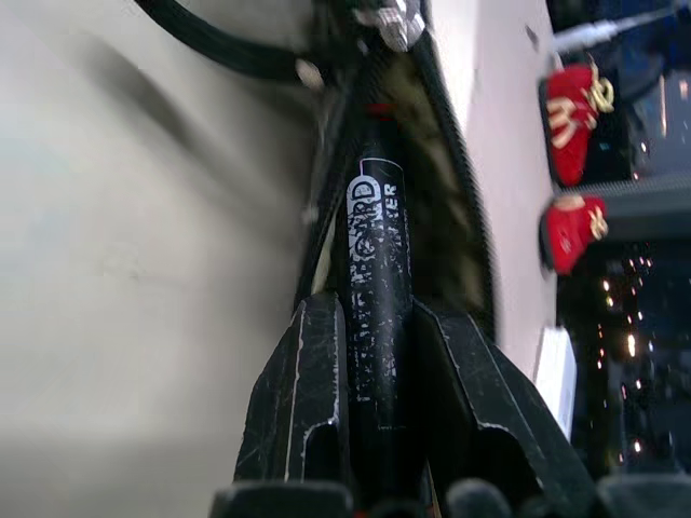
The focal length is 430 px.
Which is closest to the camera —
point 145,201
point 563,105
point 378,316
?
point 378,316

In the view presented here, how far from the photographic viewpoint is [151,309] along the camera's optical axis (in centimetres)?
11.6

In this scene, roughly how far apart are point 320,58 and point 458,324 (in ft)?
0.269

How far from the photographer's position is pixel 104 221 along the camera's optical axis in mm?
109

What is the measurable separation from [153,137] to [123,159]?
0.039 ft

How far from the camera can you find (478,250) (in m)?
0.113

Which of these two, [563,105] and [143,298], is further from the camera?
[563,105]

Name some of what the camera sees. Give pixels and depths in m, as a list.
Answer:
- red marker [376, 237]: 0.096 m

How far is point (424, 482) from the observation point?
0.241 ft

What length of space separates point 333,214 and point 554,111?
58.6cm

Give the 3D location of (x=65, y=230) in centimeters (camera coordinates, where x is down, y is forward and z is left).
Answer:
(-0.7, 10.2, 6.6)

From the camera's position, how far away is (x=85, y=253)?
0.343 feet

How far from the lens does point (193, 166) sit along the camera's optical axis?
5.13 inches

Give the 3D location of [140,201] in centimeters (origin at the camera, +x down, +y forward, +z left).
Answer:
(-1.6, 11.7, 5.5)

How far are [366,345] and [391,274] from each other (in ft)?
0.058

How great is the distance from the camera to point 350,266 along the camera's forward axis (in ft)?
0.308

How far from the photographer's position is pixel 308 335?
7.5 centimetres
